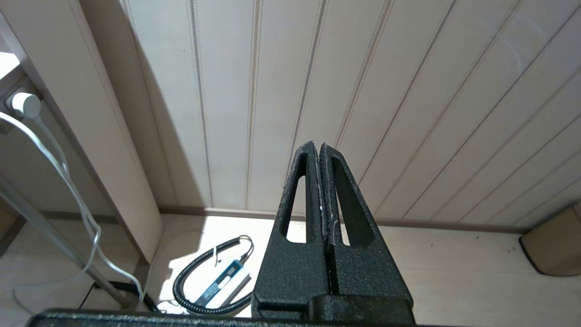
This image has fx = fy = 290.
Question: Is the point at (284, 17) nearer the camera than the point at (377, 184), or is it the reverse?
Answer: The point at (284, 17)

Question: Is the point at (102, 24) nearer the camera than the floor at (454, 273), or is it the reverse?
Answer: The point at (102, 24)

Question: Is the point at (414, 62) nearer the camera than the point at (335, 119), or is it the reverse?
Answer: The point at (414, 62)

